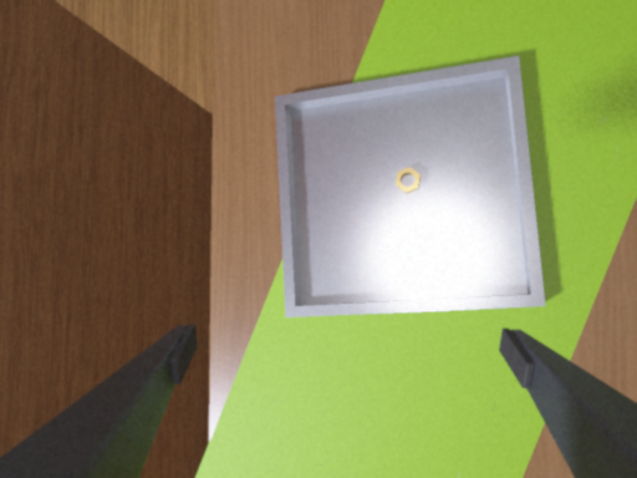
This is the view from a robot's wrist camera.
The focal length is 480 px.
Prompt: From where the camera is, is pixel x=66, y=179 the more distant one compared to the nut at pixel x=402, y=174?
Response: Yep

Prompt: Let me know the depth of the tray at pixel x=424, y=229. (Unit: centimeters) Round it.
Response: 34 centimeters

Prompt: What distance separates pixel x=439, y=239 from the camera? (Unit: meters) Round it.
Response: 0.34 meters

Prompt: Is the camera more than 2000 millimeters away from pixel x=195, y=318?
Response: Nope

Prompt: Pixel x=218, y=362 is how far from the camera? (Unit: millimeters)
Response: 379 millimeters

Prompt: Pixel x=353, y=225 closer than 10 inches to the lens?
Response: Nope

